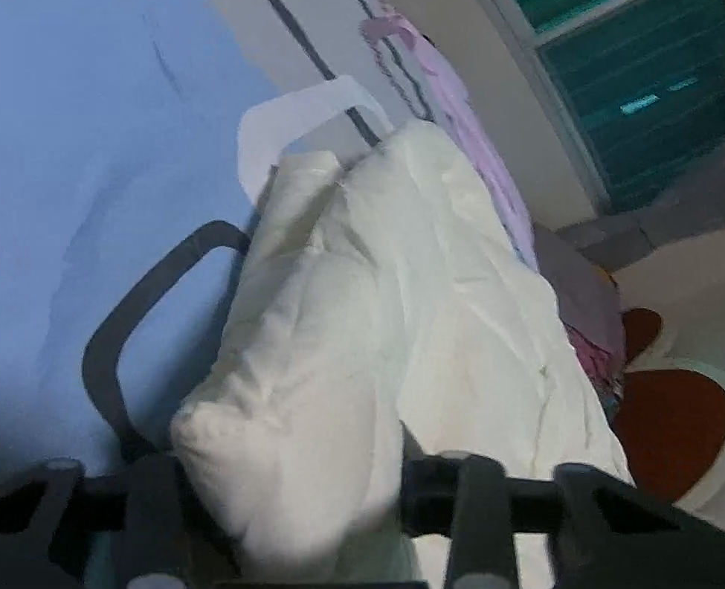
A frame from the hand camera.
[request] Depth order question: does the spot at pixel column 680, row 488 come after the spot at pixel column 577, row 42 going away from the camera? Answer yes or no.
[reply] no
[request] Which of these two is further from the camera: the spot at pixel column 469, row 126, the spot at pixel column 701, row 367?
[reply] the spot at pixel column 701, row 367
[request] distance camera the spot at pixel column 561, row 138
I need it in feet. Round it.
[reply] 6 ft, roughly.
[request] Nearer to camera: the spot at pixel column 272, row 448, or the spot at pixel column 568, row 9?
[reply] The spot at pixel column 272, row 448 is closest.
